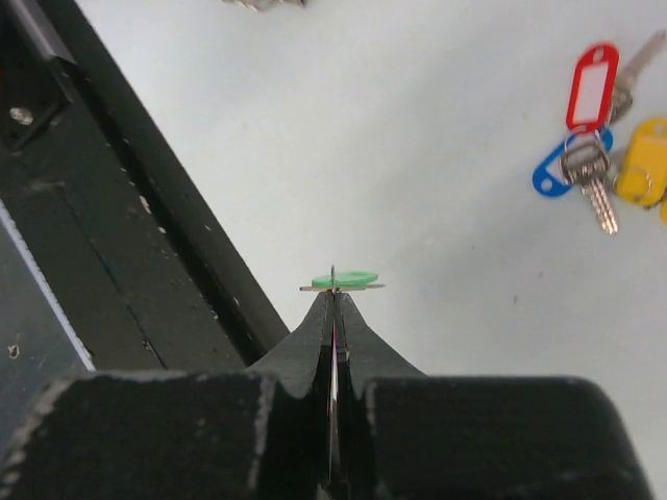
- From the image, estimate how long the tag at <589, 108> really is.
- 4.9 cm.
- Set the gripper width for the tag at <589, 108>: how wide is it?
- 2.1 cm.
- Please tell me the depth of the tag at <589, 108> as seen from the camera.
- 21.8 cm.
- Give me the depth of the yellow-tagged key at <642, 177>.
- 21.5 cm.
